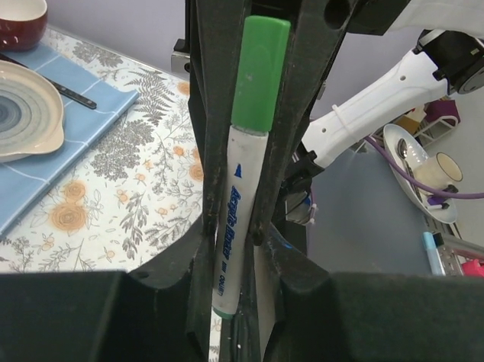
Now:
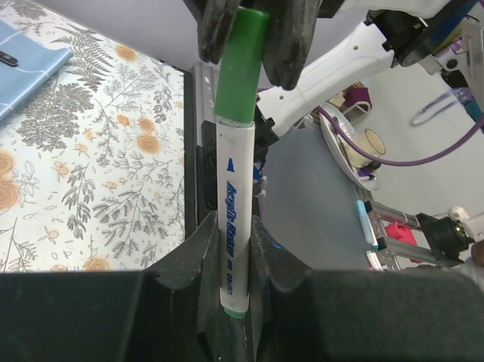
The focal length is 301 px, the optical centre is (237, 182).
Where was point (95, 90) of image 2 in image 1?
[157, 124]
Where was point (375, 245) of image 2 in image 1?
hidden
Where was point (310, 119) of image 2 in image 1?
[372, 142]
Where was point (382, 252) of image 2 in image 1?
hidden
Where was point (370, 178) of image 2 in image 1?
[443, 207]
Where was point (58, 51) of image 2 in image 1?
[129, 92]
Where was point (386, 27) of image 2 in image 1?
[438, 54]
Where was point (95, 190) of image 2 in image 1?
[148, 216]
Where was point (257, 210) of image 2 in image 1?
[303, 237]
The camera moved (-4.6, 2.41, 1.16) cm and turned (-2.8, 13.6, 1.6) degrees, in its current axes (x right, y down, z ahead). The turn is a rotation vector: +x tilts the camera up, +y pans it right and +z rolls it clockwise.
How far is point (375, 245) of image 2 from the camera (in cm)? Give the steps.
Same point in image 1: hidden, so can't triangulate
Depth ~ 73.4 cm
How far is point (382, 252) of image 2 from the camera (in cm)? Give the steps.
Same point in image 1: hidden, so can't triangulate
Depth ~ 73.9 cm
